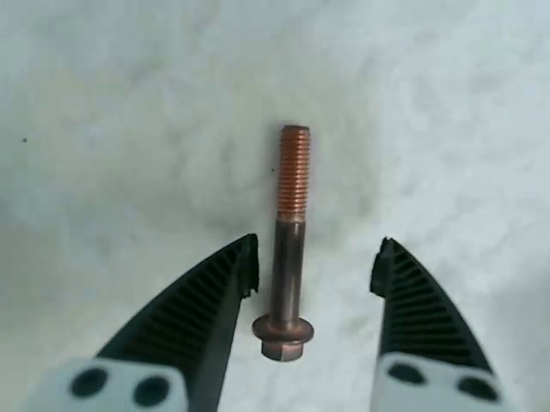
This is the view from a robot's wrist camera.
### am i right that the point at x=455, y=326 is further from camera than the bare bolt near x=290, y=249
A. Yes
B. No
B

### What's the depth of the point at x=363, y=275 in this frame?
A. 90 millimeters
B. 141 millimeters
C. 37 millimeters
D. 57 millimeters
B

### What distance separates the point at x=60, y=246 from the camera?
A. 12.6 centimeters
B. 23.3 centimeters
A

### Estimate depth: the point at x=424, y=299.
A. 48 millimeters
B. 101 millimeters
B

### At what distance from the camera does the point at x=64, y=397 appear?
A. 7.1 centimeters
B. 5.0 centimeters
A

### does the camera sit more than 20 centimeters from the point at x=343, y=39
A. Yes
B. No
B

